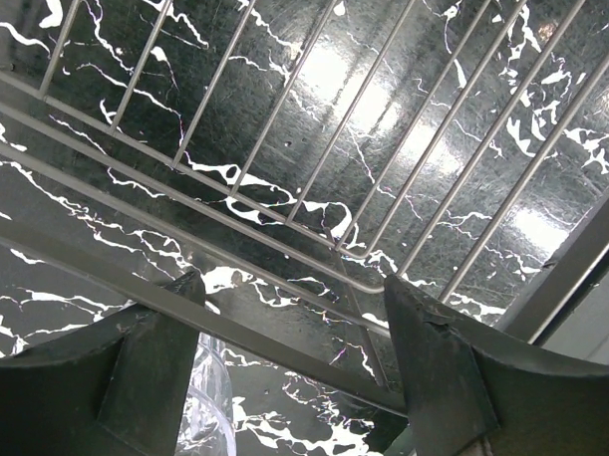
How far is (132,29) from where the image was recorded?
7.15 inches

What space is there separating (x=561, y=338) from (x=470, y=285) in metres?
0.086

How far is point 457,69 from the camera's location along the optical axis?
0.207m

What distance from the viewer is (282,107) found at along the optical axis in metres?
0.201

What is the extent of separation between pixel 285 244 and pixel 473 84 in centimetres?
13.5

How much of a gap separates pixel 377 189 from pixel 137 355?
0.163m

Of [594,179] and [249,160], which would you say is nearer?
[249,160]

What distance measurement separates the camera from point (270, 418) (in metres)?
0.259

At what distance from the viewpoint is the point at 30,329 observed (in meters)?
0.218

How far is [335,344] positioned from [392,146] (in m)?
0.128

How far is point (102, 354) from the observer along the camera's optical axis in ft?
0.239

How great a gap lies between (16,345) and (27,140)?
0.391ft

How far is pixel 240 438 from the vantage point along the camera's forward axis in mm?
261

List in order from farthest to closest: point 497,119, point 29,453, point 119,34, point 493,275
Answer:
1. point 493,275
2. point 497,119
3. point 119,34
4. point 29,453

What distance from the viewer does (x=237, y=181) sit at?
20.9 centimetres

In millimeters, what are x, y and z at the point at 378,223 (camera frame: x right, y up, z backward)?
(43, 3, -227)

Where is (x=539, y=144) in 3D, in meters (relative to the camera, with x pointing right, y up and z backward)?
(0.137, 0.048, -0.226)

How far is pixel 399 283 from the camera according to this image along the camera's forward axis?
138mm

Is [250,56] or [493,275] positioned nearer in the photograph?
[250,56]

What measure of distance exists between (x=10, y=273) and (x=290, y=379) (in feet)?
0.570

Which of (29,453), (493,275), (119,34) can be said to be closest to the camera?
(29,453)

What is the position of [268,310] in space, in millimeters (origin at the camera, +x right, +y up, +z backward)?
(-22, -50, -234)

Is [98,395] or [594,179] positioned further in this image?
[594,179]
